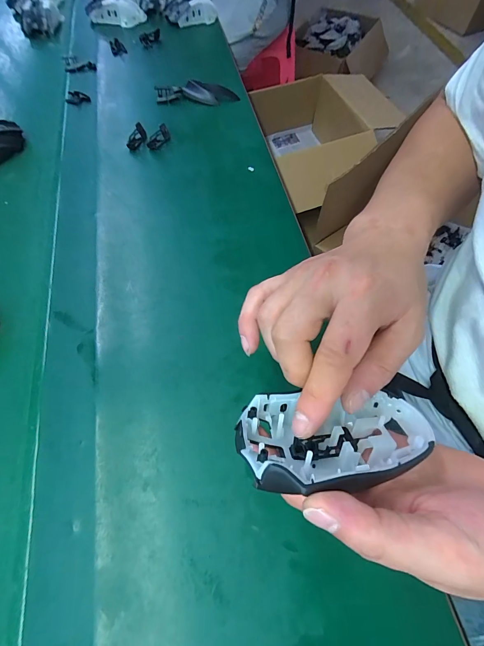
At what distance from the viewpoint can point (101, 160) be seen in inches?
16.95

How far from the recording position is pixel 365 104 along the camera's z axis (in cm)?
120.0

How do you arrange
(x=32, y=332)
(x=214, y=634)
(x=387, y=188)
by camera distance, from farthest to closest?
1. (x=32, y=332)
2. (x=387, y=188)
3. (x=214, y=634)

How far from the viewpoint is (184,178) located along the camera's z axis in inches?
16.82

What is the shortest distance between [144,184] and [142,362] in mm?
254

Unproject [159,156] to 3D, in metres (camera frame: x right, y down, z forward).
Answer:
(-0.118, -0.240, 0.442)

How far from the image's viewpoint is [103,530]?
9.40 inches

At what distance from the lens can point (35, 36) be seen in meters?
0.576

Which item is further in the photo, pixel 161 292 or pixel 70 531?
pixel 161 292

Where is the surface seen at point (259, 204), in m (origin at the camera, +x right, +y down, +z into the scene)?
(0.023, -0.159, 0.413)

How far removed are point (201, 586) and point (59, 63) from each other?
2.450 ft

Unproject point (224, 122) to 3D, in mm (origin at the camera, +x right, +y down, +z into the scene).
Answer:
(-27, -312, 479)

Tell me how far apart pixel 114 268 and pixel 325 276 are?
0.255 m

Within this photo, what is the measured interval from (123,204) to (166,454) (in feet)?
1.013

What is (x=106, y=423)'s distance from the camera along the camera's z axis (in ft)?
0.903

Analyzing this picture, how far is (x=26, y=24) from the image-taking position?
573mm

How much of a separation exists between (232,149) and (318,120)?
94.5 cm

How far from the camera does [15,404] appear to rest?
29.0 centimetres

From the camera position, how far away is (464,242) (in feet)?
1.042

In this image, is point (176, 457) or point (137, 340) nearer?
point (176, 457)

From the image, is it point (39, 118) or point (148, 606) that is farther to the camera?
point (39, 118)

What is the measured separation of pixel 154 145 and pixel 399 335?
43.1 centimetres

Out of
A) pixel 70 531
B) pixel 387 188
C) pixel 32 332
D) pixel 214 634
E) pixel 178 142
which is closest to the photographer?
pixel 214 634
